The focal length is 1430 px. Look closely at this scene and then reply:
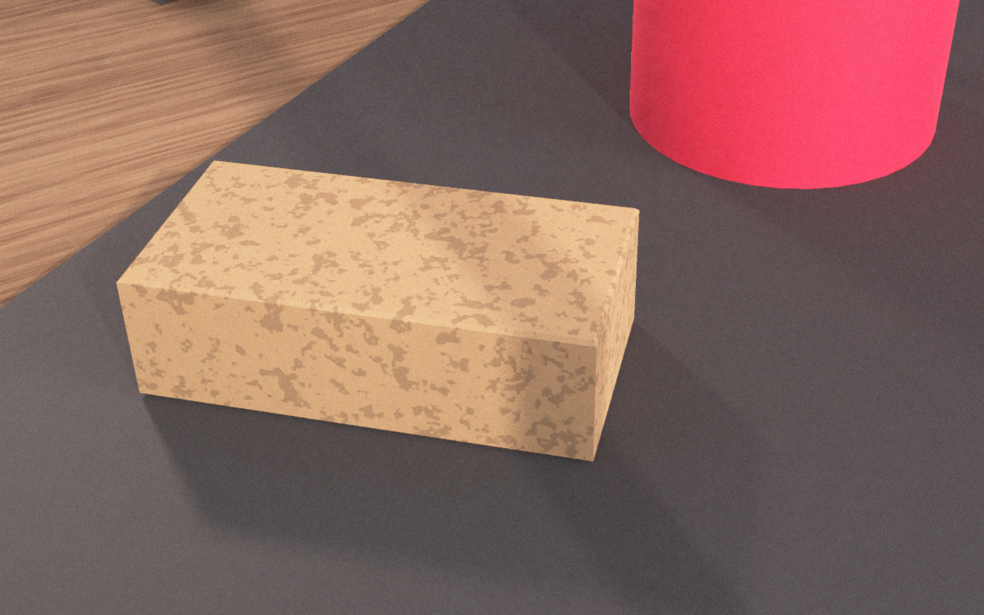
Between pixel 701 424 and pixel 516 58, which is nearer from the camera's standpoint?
pixel 701 424

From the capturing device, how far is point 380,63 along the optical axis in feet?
1.328

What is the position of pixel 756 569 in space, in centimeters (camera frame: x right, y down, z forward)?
(4.5, 4.5, 24.5)

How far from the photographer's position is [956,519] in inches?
10.01

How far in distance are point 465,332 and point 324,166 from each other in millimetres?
116

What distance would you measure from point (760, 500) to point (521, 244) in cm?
6.6

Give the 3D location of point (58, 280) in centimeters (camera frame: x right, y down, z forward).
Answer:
(-9.7, -0.6, 32.0)

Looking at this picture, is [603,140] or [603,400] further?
[603,140]

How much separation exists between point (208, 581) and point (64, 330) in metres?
0.084

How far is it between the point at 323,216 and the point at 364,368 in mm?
36

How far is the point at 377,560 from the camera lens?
9.80 inches

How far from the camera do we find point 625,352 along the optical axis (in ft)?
0.968

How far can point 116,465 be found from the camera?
27.0cm

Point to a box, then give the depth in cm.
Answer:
(387, 306), 26.1 cm

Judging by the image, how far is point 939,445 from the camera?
10.63 inches

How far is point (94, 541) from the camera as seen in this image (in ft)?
0.833

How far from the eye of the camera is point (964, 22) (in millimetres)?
419

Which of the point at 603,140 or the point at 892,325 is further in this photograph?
the point at 603,140
